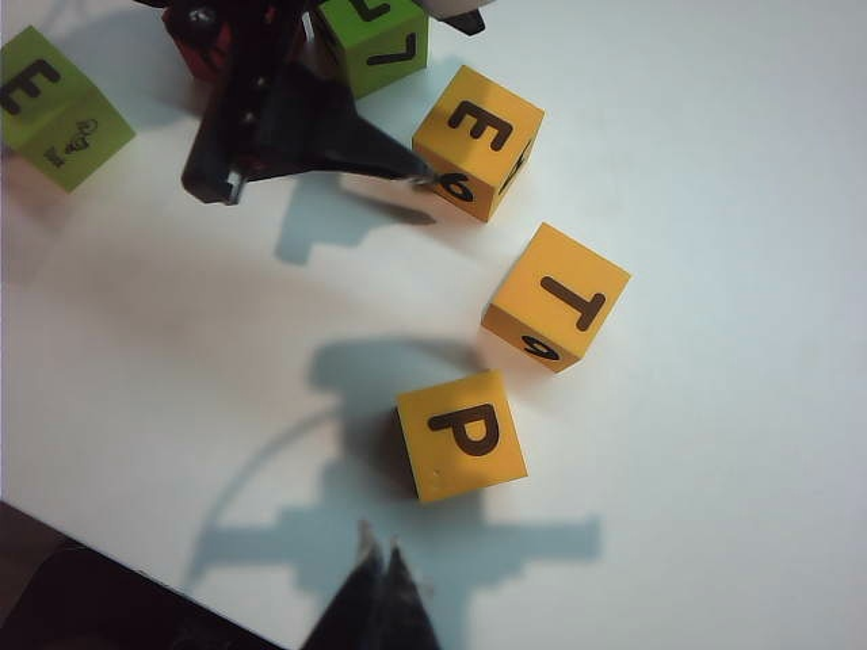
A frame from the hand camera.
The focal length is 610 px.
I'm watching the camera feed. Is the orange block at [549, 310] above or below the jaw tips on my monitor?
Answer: Above
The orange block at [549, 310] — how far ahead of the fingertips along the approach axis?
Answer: 19.3cm
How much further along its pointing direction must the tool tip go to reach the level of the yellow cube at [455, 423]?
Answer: 15.3cm
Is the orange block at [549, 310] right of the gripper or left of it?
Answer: Right
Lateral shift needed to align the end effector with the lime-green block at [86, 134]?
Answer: Left: 18.4cm
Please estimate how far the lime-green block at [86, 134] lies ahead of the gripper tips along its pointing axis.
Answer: 26.5cm
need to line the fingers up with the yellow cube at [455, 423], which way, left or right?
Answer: Right
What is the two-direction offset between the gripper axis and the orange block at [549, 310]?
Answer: Right: 5.7cm, down: 6.7cm
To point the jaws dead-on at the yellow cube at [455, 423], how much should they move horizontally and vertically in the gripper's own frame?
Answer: Right: 1.2cm, down: 10.4cm
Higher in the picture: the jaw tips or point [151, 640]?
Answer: The jaw tips
